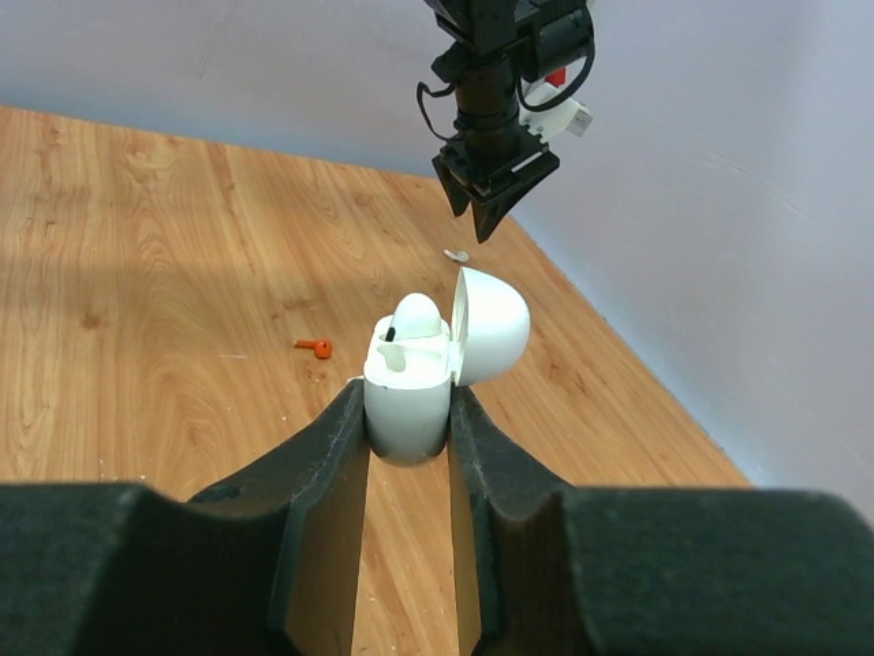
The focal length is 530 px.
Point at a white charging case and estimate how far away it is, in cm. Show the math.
Location: (432, 356)
Opposite edges: (369, 433), (499, 280)
Size in pixels = √((499 − 369)² + (433 − 280)²) = 201 px
Physical size ≈ 4.8 cm
Depth = focal length × physical size ÷ size in pixels = 530 × 4.8 ÷ 201 = 12.7 cm
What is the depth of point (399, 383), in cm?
11.8
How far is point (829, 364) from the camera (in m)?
0.534
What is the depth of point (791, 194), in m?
0.562
